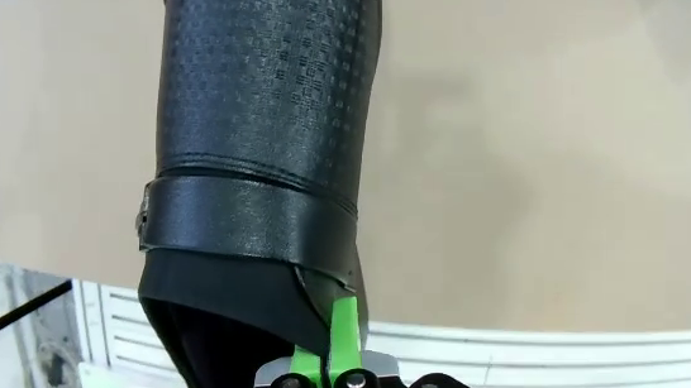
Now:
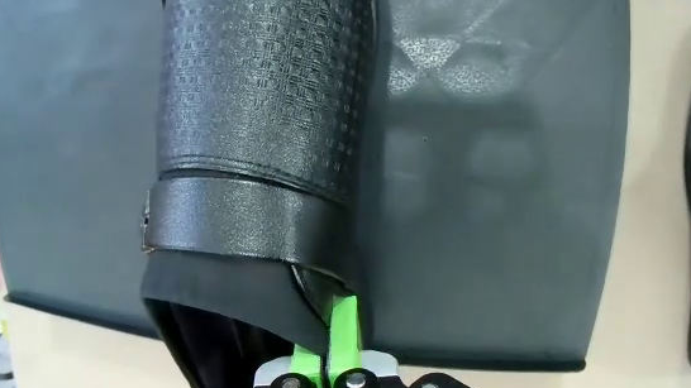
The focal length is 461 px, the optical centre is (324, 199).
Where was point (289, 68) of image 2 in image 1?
moved
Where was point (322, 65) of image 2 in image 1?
moved
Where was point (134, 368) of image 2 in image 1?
out of view
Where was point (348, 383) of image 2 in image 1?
on the gripper
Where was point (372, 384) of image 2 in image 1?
on the gripper
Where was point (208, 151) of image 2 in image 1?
moved
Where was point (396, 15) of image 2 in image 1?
out of view
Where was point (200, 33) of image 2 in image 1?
moved
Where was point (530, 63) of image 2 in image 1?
out of view
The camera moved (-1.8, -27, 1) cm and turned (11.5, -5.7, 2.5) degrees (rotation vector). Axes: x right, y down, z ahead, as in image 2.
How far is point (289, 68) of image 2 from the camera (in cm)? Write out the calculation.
In image 1: it moved, so can't triangulate
Estimated depth: about 12.7 cm
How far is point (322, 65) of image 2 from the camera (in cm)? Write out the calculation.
In image 1: it moved, so can't triangulate
Estimated depth: about 13.1 cm
